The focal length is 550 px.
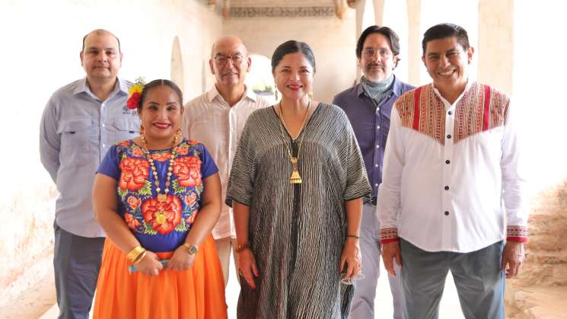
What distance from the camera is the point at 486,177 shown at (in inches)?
93.4

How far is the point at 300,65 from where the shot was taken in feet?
7.96

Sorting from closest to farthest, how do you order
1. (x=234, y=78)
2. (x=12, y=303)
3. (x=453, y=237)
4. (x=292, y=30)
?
(x=453, y=237)
(x=234, y=78)
(x=12, y=303)
(x=292, y=30)

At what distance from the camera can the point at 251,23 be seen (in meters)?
16.7

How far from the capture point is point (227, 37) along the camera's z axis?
3.08 m

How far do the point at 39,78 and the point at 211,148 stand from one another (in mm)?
2924

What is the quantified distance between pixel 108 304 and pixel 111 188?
0.50 m

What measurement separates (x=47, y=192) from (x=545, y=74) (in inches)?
179

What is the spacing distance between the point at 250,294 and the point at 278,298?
6.7 inches

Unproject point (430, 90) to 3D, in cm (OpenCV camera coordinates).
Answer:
(67, -31, 251)

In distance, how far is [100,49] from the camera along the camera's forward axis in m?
3.05

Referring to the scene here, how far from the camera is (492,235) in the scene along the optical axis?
2.39 m

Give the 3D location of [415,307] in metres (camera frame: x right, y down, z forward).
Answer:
(0.60, 0.68, 2.51)

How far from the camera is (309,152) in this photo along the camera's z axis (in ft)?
7.87

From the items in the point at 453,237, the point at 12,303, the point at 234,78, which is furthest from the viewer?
the point at 12,303

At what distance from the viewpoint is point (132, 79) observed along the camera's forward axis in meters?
8.39

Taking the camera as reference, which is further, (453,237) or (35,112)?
(35,112)

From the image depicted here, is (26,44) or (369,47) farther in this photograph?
(26,44)

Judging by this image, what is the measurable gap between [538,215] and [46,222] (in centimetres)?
437

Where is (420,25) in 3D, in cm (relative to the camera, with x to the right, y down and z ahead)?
(169, -165, 675)

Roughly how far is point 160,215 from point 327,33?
15.1 meters

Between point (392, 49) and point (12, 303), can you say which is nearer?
point (392, 49)

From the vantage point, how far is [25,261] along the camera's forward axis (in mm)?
4754
